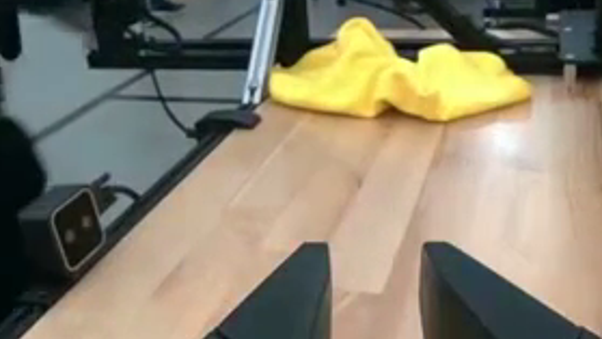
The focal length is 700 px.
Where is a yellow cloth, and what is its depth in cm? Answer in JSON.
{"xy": [350, 78], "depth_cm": 68.9}
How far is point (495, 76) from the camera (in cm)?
70.1
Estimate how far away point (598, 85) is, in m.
0.70
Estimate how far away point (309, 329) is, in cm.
7.7
